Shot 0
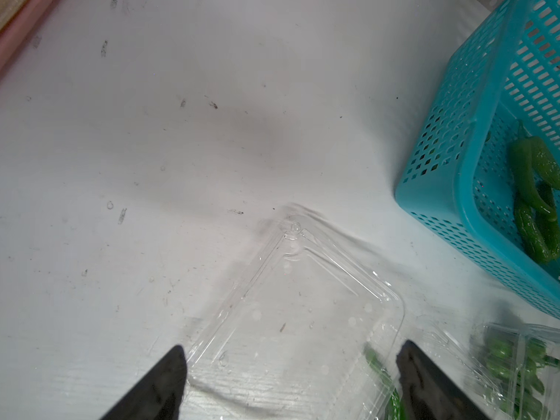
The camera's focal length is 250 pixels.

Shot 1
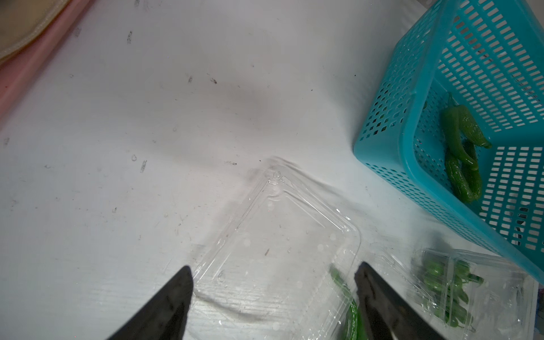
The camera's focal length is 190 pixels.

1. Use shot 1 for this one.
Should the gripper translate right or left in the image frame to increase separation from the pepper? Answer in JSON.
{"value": "left"}
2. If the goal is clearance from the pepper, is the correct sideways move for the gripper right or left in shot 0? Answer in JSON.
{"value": "left"}
